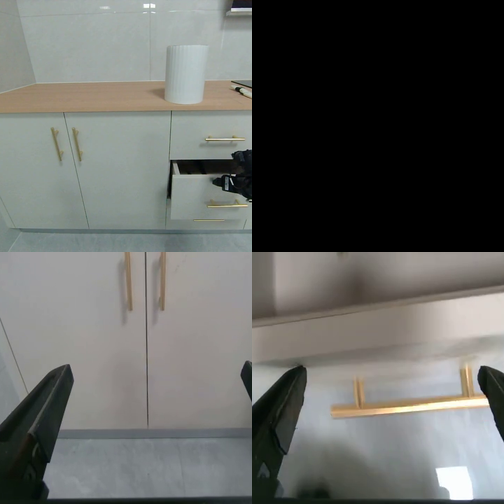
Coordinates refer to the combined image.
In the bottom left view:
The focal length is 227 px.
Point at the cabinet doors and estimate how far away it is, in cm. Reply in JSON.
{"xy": [142, 315], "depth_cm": 59.9}
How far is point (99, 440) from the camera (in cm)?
94.9
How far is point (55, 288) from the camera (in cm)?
55.5
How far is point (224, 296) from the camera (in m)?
0.570
